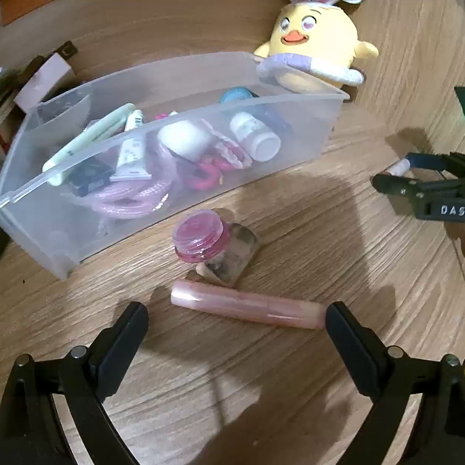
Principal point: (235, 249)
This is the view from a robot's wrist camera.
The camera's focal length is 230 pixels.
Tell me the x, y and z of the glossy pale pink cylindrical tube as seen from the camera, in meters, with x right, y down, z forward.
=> (0.005, 0.033, 0.113)
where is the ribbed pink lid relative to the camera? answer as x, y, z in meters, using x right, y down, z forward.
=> (-0.021, -0.002, 0.129)
